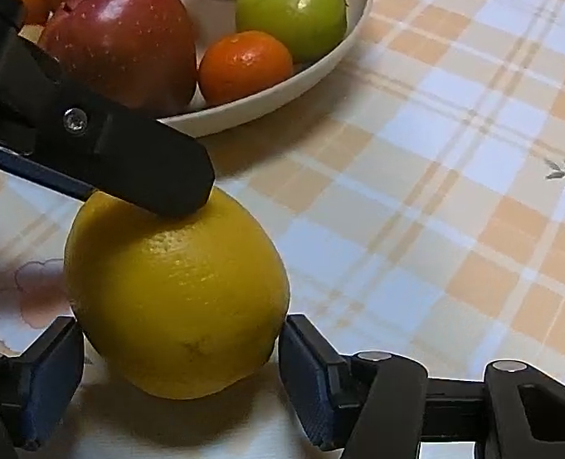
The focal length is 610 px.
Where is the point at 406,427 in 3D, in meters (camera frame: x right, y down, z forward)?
(0.017, 0.027, 0.080)

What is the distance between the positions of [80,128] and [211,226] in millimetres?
34

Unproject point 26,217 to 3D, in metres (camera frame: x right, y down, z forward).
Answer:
(-0.097, -0.004, 0.221)

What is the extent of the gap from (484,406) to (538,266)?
4.71 inches

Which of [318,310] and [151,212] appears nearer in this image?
[151,212]

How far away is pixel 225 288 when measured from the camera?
0.125 m

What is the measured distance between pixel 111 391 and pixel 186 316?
69mm

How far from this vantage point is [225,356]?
0.420ft

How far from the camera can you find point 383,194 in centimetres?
22.1

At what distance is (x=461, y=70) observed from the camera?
0.869ft

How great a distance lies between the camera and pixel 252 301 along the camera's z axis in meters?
0.129

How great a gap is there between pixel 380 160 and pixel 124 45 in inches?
4.06

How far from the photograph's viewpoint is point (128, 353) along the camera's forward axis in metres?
0.126

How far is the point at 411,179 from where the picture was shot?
0.225 metres

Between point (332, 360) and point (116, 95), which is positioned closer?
point (332, 360)

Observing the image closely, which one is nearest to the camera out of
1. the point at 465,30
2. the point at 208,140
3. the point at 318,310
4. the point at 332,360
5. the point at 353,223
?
the point at 332,360

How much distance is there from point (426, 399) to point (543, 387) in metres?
0.019

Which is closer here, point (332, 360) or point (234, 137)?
point (332, 360)

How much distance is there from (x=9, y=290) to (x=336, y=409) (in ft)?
0.460

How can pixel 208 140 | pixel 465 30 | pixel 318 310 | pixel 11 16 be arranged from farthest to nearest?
pixel 465 30
pixel 208 140
pixel 318 310
pixel 11 16

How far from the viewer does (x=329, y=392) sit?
109 mm

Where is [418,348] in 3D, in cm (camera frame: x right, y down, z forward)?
(4.2, 3.6, 18.2)

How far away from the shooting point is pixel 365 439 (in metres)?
0.077
